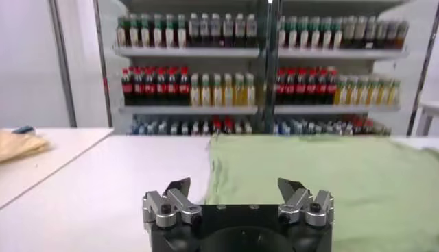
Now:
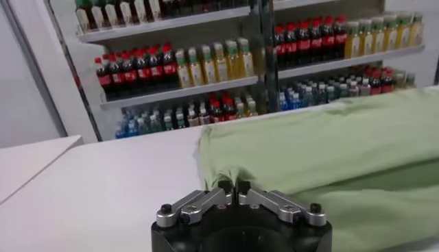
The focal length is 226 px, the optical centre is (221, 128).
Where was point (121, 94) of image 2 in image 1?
[138, 102]
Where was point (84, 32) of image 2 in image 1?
[119, 46]
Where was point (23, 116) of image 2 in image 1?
[42, 106]
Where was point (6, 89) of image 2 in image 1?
[34, 80]
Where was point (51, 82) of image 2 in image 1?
[74, 81]
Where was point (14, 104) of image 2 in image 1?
[36, 94]
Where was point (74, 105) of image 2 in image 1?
[89, 105]
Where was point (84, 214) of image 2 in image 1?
[128, 173]
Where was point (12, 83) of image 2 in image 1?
[40, 76]
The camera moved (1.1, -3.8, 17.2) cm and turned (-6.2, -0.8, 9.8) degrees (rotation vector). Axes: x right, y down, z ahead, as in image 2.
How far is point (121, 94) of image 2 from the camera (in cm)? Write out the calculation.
In image 1: (138, 102)
Lens distortion: small
Corrected for the turn = (138, 102) rotated by (6.2, 0.8, -9.8) degrees = (135, 92)
Shift in x = 135 - 121 = 14 px
Pixels from centre = 135 - 221 = -86 px
Depth = (focal length * move right - pixels from centre * move ahead) / shift = (226 * 1.1 - (-86) * 17.2) / 14 = (248.6 - (-1479.2)) / 14 = 1727.8 / 14 = 123.4 cm
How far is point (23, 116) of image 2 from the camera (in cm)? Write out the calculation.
In image 1: (42, 106)
Lens distortion: small
Corrected for the turn = (42, 106) rotated by (6.2, 0.8, -9.8) degrees = (42, 112)
Shift in x = 42 - 23 = 19 px
Pixels from centre = 42 - 221 = -179 px
Depth = (focal length * move right - pixels from centre * move ahead) / shift = (226 * 1.1 - (-179) * 17.2) / 19 = (248.6 - (-3078.8)) / 19 = 3327.4 / 19 = 175.1 cm
